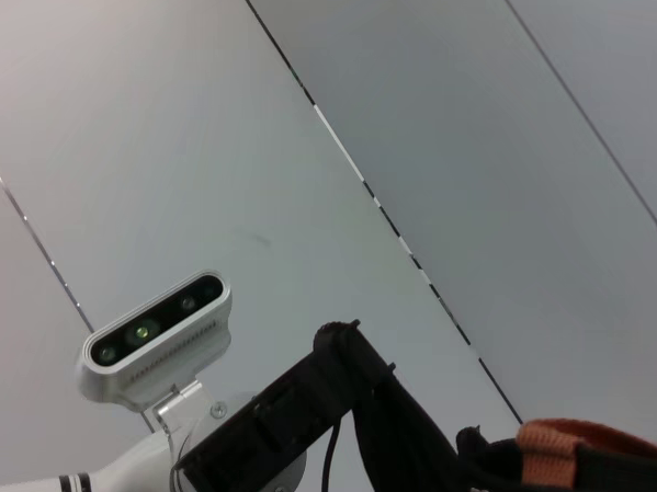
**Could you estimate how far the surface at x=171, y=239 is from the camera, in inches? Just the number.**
35.4

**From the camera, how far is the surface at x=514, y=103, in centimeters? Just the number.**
72.1

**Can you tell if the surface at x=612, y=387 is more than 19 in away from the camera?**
Yes.

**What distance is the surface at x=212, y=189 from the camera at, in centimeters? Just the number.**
92.7

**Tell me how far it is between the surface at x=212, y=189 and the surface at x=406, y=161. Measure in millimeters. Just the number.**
271

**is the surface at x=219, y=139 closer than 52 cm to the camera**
No.

